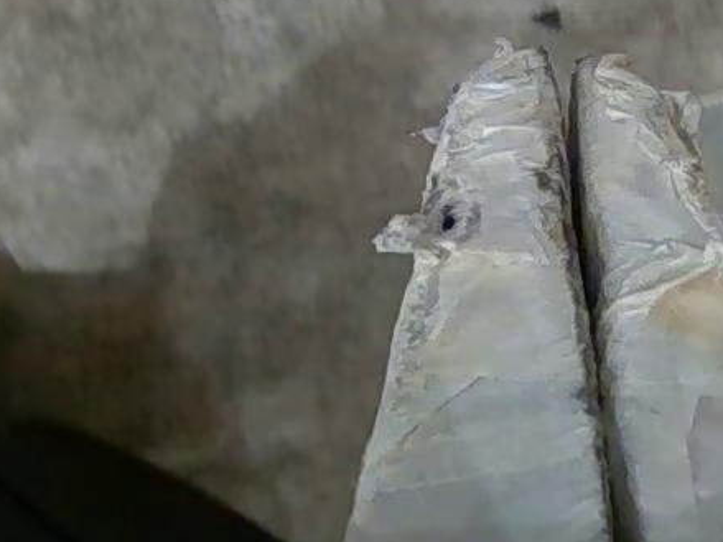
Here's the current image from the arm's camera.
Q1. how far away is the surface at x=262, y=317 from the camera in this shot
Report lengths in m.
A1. about 0.555 m

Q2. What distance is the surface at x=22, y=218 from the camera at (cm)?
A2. about 56.0 cm

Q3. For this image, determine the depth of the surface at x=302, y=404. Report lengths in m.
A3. about 0.565 m

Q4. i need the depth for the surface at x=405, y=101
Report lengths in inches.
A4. about 20.2 in

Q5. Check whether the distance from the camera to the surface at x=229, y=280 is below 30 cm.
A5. no

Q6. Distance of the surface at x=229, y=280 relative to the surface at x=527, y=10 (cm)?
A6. about 20.2 cm

